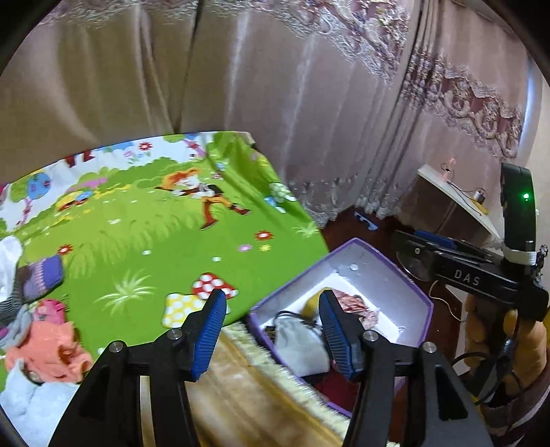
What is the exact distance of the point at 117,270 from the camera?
0.867ft

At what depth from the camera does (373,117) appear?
0.914 m

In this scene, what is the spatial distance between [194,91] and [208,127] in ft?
0.508

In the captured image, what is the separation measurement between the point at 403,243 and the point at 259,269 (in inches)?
8.78

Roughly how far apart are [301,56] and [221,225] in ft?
2.069

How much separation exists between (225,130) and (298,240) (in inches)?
20.42

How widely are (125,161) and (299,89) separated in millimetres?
632

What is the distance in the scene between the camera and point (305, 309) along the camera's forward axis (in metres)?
0.379

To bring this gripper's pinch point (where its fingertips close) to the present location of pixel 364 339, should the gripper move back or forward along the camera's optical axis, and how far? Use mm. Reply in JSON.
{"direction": "back", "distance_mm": 61}

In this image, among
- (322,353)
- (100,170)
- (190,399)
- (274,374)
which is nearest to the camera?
(190,399)

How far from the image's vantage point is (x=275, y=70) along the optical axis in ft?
1.739

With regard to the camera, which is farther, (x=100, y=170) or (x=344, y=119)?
(x=344, y=119)

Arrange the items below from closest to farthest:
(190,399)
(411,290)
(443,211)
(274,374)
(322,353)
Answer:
(190,399) < (274,374) < (322,353) < (411,290) < (443,211)

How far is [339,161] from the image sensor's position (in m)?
1.002

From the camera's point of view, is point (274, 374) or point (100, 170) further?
point (100, 170)

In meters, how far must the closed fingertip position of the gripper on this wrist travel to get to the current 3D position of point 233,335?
0.135

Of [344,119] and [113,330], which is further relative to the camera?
[344,119]

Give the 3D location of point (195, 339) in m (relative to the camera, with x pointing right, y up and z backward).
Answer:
(-0.029, -0.039, -0.071)

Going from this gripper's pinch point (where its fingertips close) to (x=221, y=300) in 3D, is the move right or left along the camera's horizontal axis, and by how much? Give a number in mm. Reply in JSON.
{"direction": "left", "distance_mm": 26}

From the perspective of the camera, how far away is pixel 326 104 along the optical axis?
71.2cm

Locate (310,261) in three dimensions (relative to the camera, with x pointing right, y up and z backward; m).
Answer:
(0.069, -0.043, -0.368)

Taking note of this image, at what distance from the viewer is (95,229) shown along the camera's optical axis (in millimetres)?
308

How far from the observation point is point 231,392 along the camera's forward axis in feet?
0.466

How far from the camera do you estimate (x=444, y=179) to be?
1.033m

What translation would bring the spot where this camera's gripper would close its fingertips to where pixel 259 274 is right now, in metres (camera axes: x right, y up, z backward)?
(-0.019, -0.022, -0.195)

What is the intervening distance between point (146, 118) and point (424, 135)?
1712 millimetres

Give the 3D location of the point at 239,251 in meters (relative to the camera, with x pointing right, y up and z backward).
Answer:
(-0.053, -0.023, -0.352)
